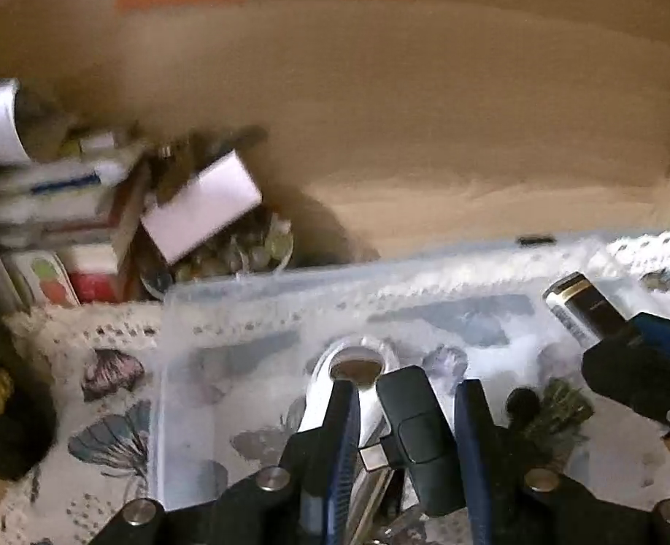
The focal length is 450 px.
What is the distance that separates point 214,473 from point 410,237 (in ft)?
0.848

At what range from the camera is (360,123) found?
321 mm

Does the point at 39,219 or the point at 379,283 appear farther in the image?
the point at 379,283

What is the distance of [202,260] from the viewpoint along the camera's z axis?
0.891 feet

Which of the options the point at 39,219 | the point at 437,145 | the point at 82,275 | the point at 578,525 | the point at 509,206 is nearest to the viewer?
the point at 578,525

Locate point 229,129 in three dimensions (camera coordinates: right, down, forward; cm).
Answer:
(-7.8, -10.1, 30.6)

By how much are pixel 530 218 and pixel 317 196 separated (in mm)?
206

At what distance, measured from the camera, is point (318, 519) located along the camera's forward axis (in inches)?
2.83

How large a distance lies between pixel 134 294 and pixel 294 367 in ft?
0.353

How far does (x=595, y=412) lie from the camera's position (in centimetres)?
22.7

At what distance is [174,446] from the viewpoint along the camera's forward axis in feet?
0.512

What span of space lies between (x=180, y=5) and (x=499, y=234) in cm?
33.5

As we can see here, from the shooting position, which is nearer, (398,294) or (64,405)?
(64,405)

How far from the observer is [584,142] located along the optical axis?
35.7 centimetres

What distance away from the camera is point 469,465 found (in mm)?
87

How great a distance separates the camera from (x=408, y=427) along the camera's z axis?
0.378ft

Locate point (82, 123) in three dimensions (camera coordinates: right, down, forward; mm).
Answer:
(-180, -101, 265)

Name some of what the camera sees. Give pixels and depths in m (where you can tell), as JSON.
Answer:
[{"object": "clear plastic bin", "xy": [293, 292]}, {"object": "small black USB-C adapter", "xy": [420, 442], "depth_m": 0.112}]
